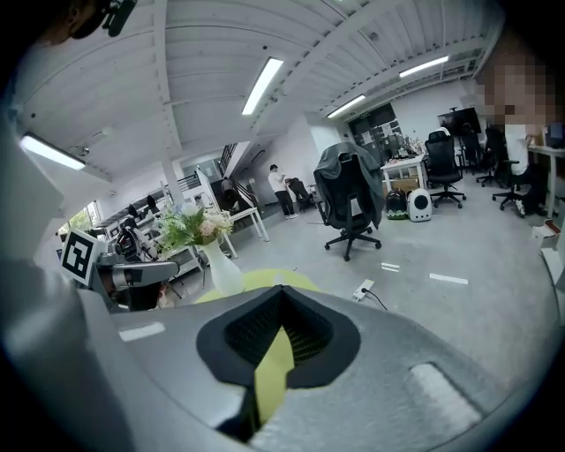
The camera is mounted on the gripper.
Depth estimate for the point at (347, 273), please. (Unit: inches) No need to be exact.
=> Around 45 inches
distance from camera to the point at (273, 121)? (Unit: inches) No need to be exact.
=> Around 126 inches
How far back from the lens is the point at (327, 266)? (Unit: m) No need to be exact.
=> Around 1.36 metres
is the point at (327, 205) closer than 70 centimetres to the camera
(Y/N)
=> N
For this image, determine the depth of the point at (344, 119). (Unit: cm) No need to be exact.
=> Around 360 centimetres
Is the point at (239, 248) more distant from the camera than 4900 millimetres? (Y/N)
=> N
